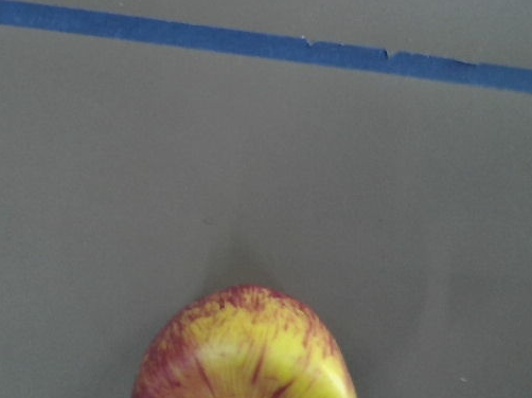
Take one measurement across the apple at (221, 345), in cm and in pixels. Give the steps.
Actual size ≈ 5.9 cm
Endpoints: (149, 345), (338, 345)
Size in the image = 338 − 149 = 189 px
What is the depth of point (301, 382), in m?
0.14
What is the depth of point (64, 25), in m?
0.19
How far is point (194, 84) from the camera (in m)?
0.19
